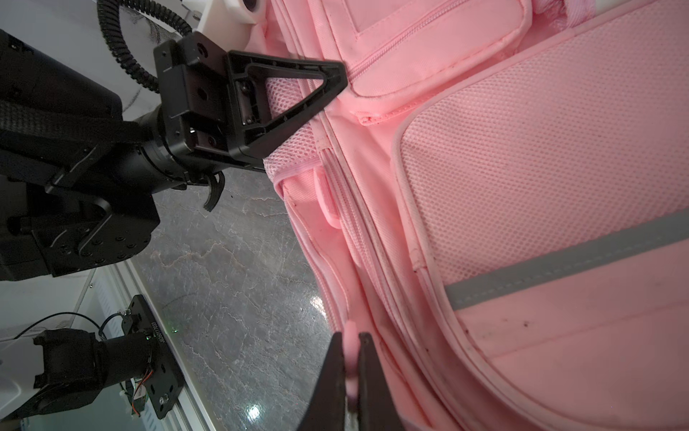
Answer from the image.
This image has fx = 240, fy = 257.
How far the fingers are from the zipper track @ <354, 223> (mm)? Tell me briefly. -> About 67 millimeters straight-line.
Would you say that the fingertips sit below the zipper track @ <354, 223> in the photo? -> Yes.
